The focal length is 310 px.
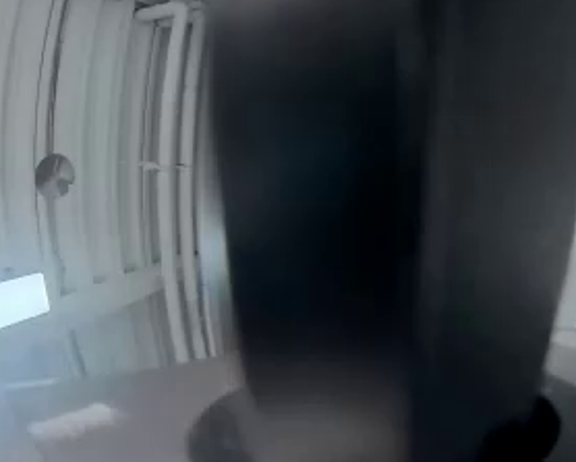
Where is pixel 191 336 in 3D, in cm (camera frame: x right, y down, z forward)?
(-66.5, 70.8, 224.6)

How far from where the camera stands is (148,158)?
193.5 cm

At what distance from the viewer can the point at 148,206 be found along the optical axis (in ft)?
6.578

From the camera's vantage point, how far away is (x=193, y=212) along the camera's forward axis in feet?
6.857

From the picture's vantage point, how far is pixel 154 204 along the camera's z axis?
1.970 m

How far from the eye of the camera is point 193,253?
7.068 ft

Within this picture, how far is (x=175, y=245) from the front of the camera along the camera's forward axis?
200.6 cm

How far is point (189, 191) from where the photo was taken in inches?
79.72

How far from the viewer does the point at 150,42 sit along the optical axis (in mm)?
1802

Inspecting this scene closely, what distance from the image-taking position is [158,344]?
2.319 m
